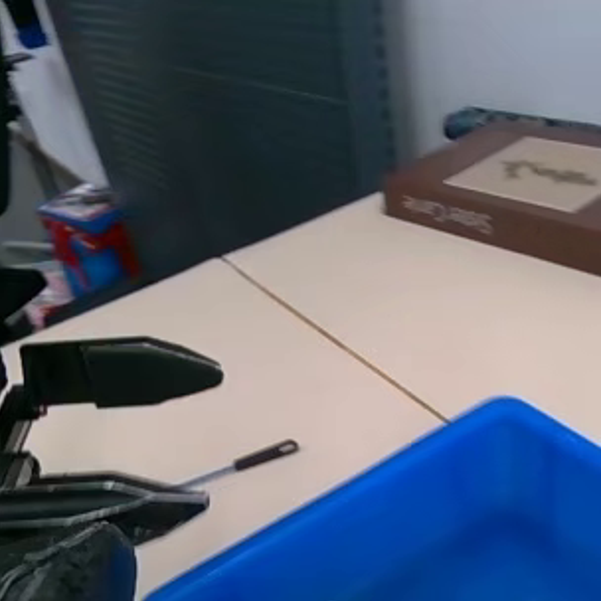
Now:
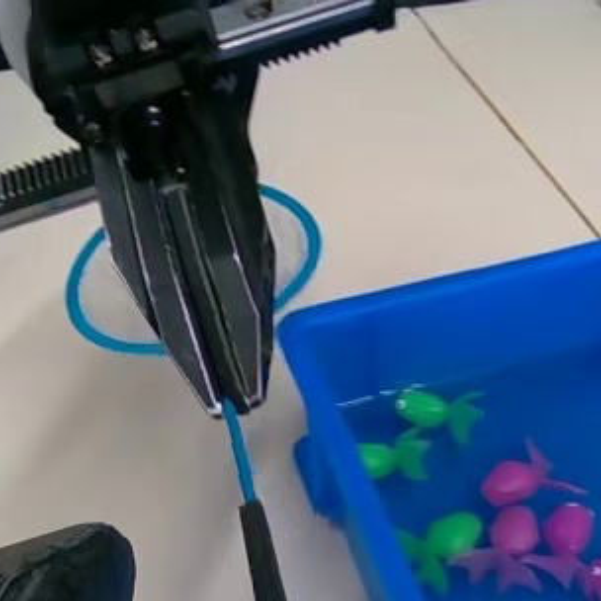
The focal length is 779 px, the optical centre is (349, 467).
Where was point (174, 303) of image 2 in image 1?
out of view
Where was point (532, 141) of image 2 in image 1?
[354, 346]
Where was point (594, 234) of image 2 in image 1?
[437, 418]
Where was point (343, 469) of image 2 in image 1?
out of view
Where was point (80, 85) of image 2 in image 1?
moved
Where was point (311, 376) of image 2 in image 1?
out of view
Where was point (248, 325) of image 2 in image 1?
out of view
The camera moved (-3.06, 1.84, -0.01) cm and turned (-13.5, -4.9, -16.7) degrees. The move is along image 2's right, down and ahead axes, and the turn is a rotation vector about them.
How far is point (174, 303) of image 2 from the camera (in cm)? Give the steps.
Same point in image 1: out of view, so can't triangulate
Estimated depth ~ 16.5 cm
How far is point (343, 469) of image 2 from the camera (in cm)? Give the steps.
Same point in image 1: out of view, so can't triangulate
Estimated depth ~ 24.2 cm
